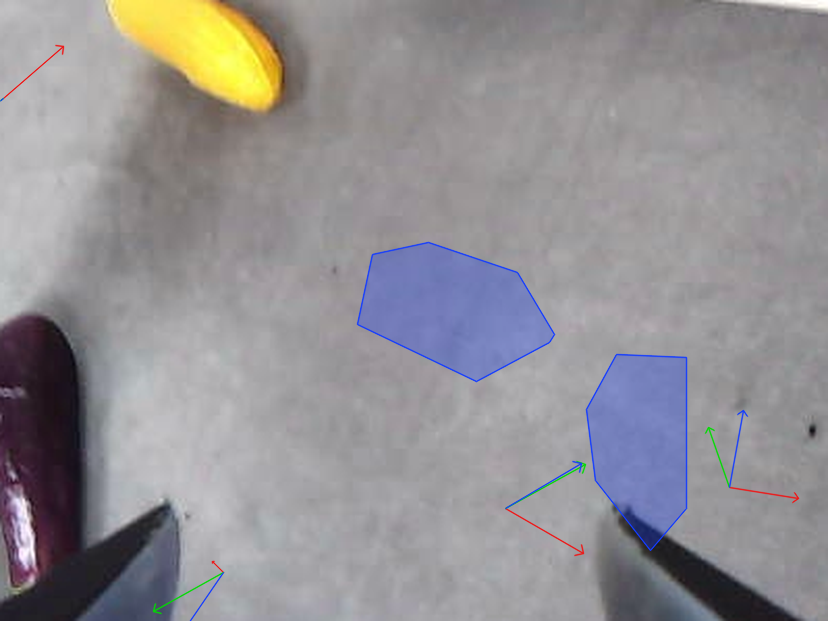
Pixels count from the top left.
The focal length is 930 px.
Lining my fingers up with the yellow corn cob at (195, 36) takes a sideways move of 3.9 in to the left.
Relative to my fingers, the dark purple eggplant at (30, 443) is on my left.
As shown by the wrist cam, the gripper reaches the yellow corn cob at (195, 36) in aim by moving up.
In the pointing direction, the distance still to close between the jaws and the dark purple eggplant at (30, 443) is 11.6 in.
